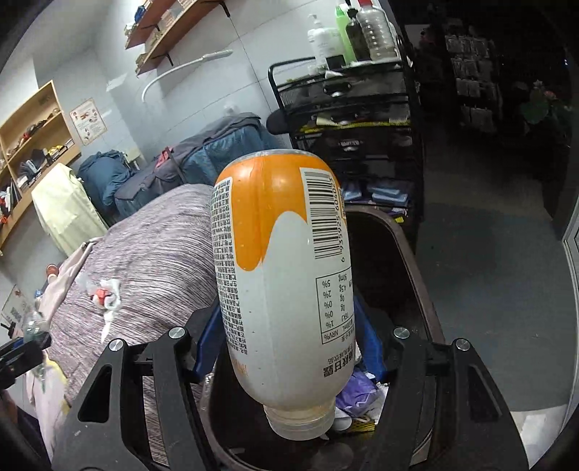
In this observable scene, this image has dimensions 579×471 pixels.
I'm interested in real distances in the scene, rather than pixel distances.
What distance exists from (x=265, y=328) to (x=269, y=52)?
121.8cm

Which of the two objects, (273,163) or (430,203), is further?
(430,203)

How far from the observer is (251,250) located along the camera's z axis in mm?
75

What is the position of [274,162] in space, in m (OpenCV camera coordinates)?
(-0.006, -0.026, 0.078)

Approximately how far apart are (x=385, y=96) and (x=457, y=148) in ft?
5.88

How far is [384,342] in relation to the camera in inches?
2.83

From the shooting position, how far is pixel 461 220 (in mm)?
971

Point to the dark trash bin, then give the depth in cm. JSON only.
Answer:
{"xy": [415, 275], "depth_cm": 18.6}

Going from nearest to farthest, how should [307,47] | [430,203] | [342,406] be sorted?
1. [342,406]
2. [307,47]
3. [430,203]

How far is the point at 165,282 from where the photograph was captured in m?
0.21

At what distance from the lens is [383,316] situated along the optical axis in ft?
0.28

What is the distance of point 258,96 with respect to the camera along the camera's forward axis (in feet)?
3.52

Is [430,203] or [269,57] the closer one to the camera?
[269,57]

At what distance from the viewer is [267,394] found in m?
0.07

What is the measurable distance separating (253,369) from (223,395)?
0.479ft

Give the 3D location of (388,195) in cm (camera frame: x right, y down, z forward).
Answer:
(26.8, -10.8, 56.6)

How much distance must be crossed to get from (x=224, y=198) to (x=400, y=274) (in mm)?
205

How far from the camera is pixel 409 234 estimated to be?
592mm
